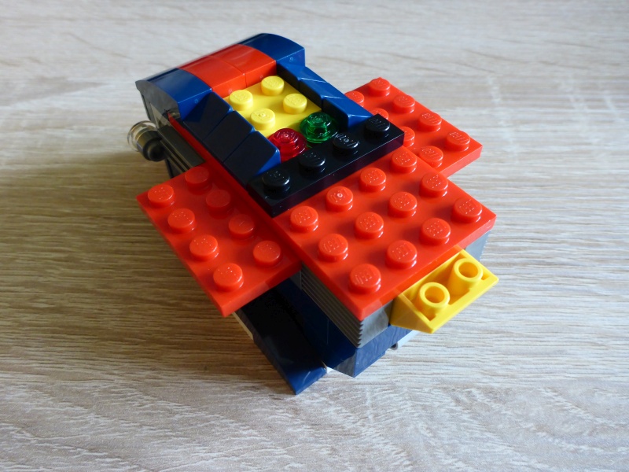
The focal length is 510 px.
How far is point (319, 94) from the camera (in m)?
0.106
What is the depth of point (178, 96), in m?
0.108
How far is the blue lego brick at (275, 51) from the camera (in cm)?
12.2
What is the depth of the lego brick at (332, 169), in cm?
9.6
